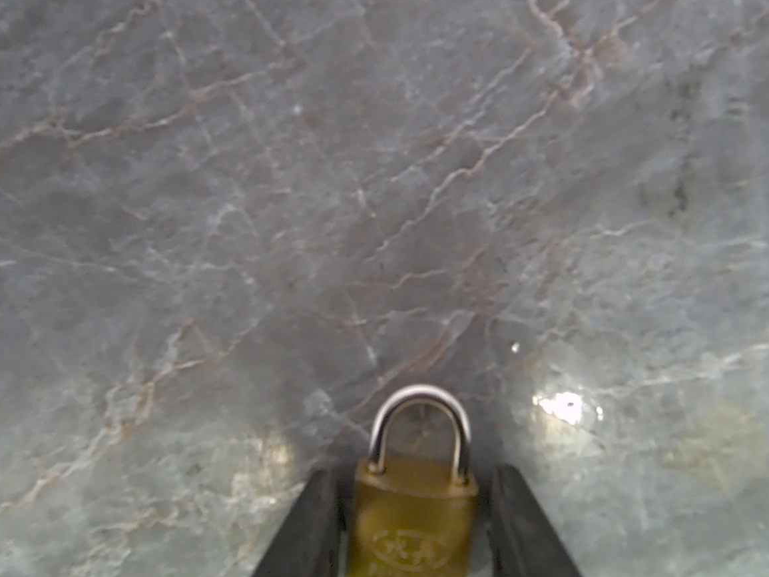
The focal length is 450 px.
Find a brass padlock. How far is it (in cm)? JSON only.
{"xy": [413, 496], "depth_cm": 8.9}
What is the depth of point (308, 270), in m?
0.093
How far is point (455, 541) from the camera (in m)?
0.091
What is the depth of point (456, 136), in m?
0.089
